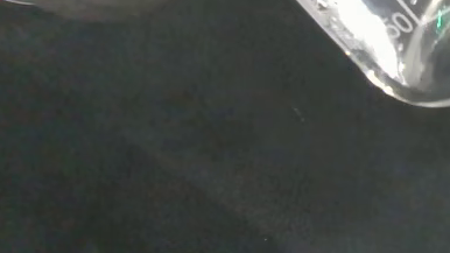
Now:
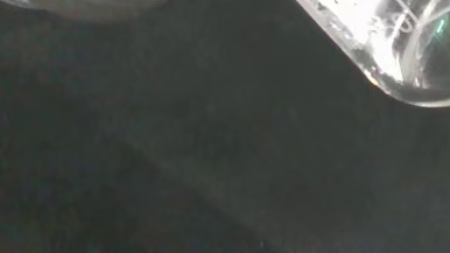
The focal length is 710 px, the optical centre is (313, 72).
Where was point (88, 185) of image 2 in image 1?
[85, 181]
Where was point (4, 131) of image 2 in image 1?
out of view
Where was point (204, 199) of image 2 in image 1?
[205, 195]
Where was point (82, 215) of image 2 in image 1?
[79, 210]
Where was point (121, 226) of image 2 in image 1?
[120, 222]
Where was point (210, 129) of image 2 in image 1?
[210, 124]
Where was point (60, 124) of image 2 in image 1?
[56, 119]
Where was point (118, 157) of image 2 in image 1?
[116, 153]
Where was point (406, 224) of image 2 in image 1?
[416, 220]
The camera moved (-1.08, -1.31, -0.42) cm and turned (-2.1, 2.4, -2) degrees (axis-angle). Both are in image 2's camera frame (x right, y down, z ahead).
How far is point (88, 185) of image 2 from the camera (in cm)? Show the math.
In image 1: (85, 181)
Lens distortion: small
Corrected for the turn = (85, 181) rotated by (2.1, -2.4, 2) degrees = (50, 147)
Parallax in x = 50 − 88 = -38 px
Pixels from centre = 50 − 313 = -263 px
Depth = (focal length × move right − pixels from centre × move ahead) / parallax = (710 × (-1.08) − (-263) × (-0.42)) / (-38) = (-766.8 − 110.46) / (-38) = -877.26 / (-38) = 23.1 cm
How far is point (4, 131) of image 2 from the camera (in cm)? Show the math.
In image 1: out of view, so can't triangulate
Estimated depth ≈ 22.3 cm
